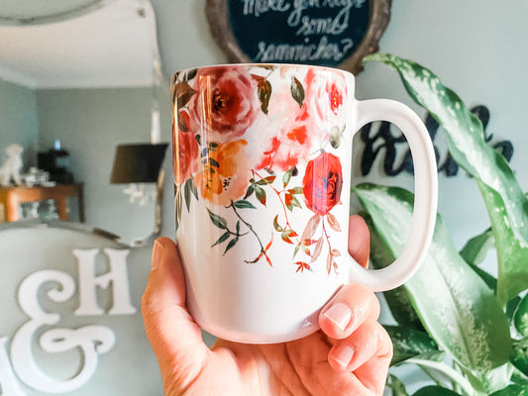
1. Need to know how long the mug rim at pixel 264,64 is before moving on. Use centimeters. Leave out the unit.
7.7
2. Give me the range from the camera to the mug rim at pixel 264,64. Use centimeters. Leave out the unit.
19.1
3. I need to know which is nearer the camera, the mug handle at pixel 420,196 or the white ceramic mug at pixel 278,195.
white ceramic mug
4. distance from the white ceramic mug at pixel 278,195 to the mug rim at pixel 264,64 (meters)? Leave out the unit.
0.056
